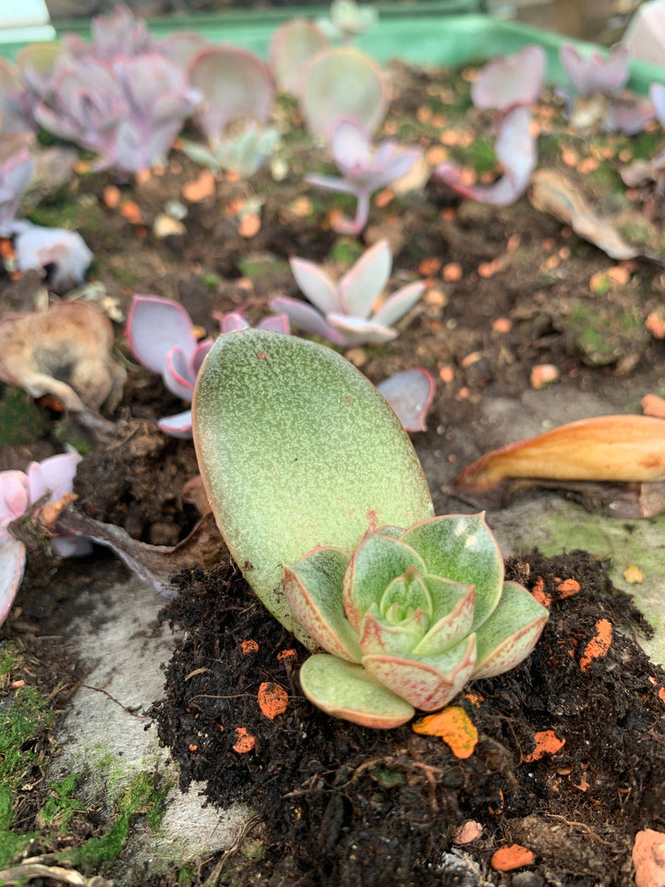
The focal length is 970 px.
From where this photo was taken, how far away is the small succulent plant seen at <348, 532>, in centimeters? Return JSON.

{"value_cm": 12.2}

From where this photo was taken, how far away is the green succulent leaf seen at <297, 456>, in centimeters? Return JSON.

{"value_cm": 12.3}

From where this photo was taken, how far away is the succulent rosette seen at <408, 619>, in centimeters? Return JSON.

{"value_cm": 11.0}

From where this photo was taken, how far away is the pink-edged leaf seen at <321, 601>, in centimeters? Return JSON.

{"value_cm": 11.0}

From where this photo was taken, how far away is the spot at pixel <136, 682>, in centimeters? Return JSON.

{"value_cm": 13.3}

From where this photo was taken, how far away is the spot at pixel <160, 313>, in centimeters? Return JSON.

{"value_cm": 15.3}

